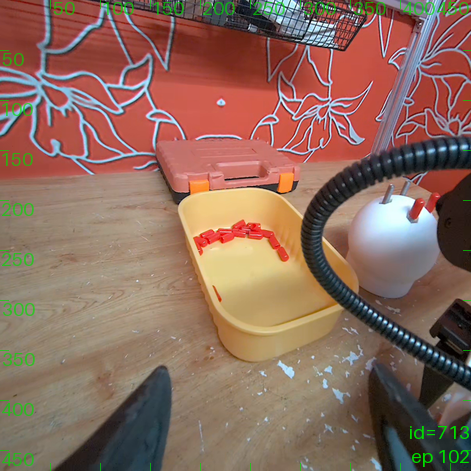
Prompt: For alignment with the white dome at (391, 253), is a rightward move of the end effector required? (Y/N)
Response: Y

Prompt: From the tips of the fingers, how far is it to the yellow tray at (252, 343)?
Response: 0.150 meters

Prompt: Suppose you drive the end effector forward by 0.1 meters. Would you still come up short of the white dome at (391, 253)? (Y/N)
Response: Y

